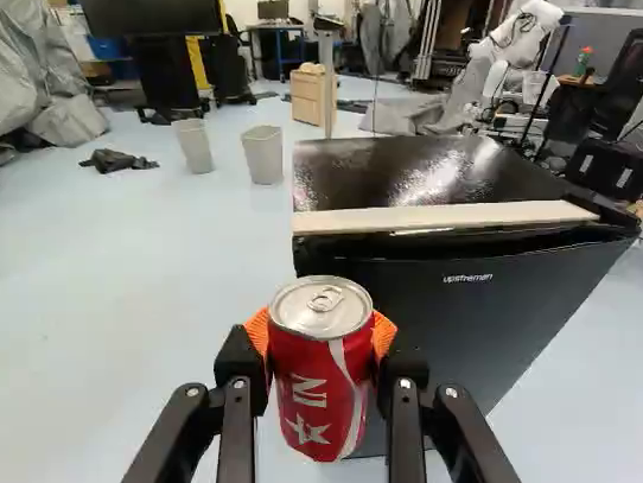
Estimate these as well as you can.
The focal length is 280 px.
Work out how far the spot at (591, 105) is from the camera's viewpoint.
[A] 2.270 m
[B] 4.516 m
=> [A] 2.270 m
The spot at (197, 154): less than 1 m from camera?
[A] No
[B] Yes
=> [A] No
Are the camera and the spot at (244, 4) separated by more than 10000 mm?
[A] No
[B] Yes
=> [A] No
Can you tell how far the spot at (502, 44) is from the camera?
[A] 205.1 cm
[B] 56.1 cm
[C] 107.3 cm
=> [A] 205.1 cm
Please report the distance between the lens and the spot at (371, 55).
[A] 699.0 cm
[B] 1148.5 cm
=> [A] 699.0 cm
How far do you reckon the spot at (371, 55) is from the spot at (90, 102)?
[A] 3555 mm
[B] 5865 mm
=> [B] 5865 mm
